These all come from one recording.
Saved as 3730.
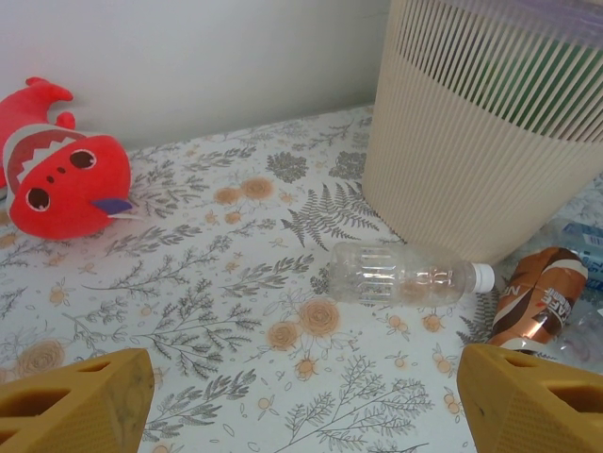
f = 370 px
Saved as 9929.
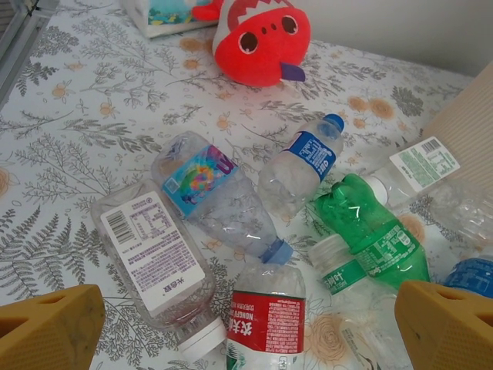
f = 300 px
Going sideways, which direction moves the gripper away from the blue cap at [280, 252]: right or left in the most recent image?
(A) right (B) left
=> B
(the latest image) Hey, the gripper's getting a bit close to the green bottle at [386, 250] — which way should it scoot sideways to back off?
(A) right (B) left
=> B
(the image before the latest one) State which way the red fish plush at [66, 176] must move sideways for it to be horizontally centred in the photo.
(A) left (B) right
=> B
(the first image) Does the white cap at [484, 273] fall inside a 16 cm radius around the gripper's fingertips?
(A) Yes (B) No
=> B
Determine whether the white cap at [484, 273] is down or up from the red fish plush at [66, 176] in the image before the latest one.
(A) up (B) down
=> B
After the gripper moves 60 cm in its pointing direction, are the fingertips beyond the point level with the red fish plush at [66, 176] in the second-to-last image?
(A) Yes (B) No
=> A
